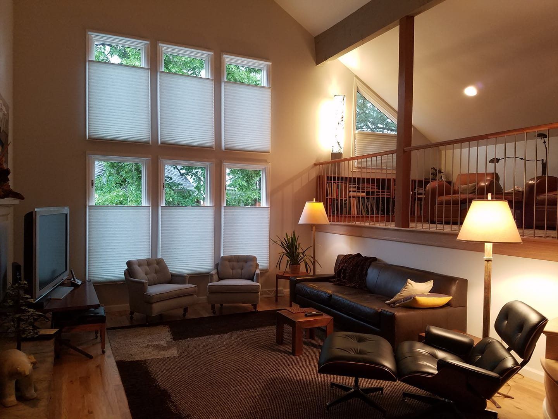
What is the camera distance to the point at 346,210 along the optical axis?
6.97 m

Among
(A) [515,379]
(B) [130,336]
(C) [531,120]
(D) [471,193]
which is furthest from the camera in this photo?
(C) [531,120]

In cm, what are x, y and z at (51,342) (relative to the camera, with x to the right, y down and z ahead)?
(-188, 110, 341)

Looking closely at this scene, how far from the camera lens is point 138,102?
235 inches

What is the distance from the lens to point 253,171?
273 inches

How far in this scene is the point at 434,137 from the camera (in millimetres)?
8391

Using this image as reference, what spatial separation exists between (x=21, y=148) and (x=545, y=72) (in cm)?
724

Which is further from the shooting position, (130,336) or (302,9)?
(302,9)

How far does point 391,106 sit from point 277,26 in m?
2.74

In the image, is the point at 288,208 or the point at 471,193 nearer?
the point at 471,193

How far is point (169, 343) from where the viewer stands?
444 cm

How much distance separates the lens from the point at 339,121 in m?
7.43

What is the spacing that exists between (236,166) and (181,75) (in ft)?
5.29

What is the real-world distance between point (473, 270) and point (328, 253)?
290 centimetres

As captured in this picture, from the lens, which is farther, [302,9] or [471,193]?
[302,9]

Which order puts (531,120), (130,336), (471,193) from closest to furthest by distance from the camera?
(130,336), (471,193), (531,120)

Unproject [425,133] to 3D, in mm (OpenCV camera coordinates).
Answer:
(3002, -1550, 8445)

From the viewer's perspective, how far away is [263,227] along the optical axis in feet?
22.7

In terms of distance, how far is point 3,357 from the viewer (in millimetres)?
2537

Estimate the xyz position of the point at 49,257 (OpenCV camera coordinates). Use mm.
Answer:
(-2275, 470, 4082)

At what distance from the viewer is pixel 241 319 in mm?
5379

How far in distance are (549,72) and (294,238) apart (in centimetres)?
442

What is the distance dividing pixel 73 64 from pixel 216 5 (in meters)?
2.38
